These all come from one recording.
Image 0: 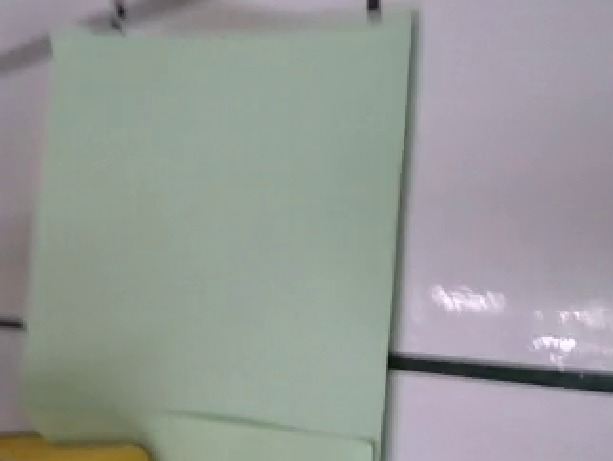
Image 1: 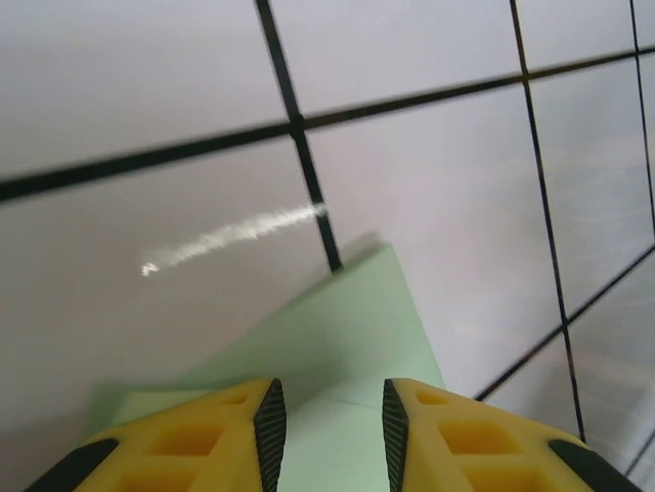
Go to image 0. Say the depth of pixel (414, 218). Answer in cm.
16.8
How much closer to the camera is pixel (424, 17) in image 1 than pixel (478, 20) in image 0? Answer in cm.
4.3
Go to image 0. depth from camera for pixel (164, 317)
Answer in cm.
22.3
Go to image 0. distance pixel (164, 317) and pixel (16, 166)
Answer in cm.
10.5
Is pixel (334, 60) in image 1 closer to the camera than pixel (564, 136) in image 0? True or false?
True.
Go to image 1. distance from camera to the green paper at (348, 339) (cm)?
10.7
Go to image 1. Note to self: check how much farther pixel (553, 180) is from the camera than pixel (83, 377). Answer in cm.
8.5
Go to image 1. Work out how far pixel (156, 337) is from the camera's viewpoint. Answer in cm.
8.1
